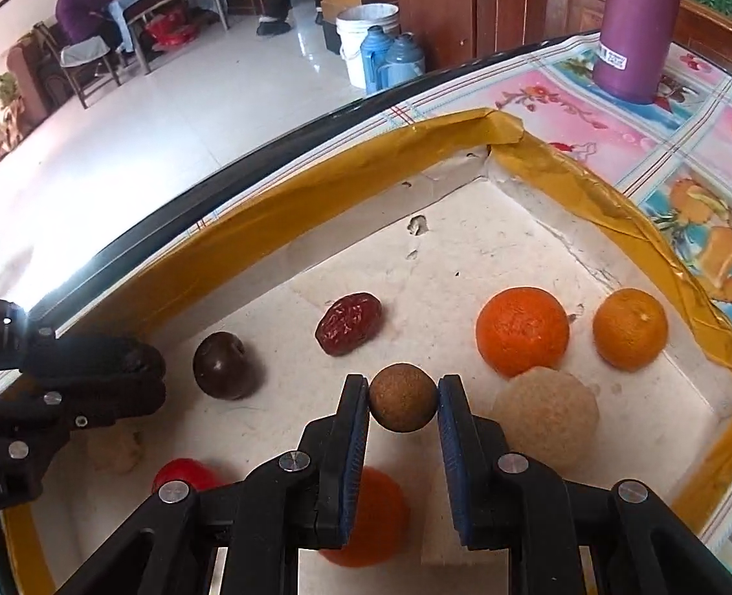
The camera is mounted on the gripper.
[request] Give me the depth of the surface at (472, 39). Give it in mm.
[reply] 1125 mm
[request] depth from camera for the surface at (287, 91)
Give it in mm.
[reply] 1838 mm
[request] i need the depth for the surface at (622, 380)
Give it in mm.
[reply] 137 mm
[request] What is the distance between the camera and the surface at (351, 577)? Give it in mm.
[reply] 117 mm
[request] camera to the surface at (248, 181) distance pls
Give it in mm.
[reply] 237 mm
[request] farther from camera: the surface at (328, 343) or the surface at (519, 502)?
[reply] the surface at (328, 343)
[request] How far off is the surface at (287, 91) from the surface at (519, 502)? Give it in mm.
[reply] 2133 mm
